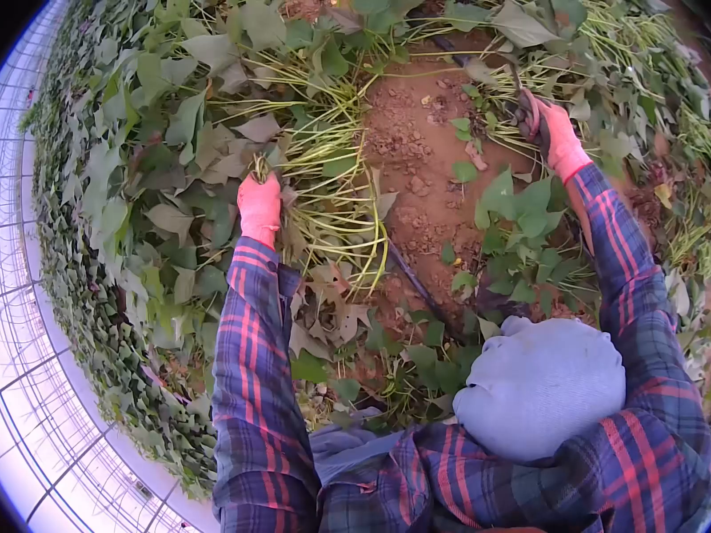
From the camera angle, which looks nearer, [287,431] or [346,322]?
[287,431]

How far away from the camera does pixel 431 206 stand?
51.2cm

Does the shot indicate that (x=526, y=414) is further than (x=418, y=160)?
No

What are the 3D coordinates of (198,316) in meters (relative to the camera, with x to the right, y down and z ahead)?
(-0.305, 0.093, 0.465)

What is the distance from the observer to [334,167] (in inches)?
17.14

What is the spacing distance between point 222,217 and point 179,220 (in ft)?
0.264

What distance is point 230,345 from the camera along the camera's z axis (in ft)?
0.886

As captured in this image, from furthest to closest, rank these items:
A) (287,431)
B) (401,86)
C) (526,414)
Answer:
(401,86)
(287,431)
(526,414)

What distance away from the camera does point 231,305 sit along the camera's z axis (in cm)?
30.6

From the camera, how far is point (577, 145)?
0.264 metres

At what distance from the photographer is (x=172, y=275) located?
0.387m

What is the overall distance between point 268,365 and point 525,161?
0.535 metres

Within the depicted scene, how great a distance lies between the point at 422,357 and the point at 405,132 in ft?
1.350

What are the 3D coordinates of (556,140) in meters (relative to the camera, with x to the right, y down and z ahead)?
(0.272, -0.177, 0.274)

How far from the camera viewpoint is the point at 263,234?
0.357 meters

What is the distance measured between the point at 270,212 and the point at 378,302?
0.304m

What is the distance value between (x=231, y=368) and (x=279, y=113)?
0.431 meters

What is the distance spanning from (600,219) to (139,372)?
62.66 inches

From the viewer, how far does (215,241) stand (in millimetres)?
434

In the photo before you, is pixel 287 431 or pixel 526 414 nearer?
pixel 526 414

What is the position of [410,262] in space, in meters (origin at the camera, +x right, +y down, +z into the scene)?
(0.115, -0.009, 0.574)

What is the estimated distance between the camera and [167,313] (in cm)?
46.3

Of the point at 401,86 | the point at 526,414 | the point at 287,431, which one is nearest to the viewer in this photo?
the point at 526,414
